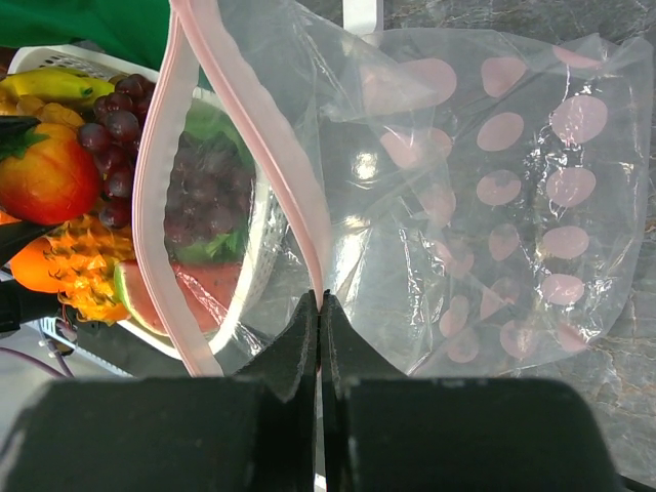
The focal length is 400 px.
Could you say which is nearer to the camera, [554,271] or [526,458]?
[526,458]

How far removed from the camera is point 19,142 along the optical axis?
27.3 centimetres

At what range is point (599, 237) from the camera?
289 mm

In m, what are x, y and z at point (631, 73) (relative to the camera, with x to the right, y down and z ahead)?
(0.206, -0.117, 0.268)

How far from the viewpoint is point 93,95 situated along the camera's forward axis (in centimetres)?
32.9

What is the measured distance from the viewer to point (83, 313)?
344mm

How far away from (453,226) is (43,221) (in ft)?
1.029

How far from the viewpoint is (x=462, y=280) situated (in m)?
0.332

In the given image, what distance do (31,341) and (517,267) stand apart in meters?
0.720

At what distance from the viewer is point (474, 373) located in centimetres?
34.1

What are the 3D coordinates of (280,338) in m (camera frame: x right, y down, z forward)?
(-0.011, 0.023, 0.099)

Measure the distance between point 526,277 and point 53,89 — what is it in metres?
0.408

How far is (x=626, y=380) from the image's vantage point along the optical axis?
29.5 cm

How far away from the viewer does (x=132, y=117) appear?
0.271 meters

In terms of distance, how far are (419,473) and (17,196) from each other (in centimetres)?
33.3

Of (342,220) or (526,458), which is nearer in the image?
(526,458)

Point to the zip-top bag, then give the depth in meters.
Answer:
[492, 257], 0.322 meters

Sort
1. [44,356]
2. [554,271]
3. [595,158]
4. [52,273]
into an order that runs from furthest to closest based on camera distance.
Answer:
1. [44,356]
2. [52,273]
3. [554,271]
4. [595,158]
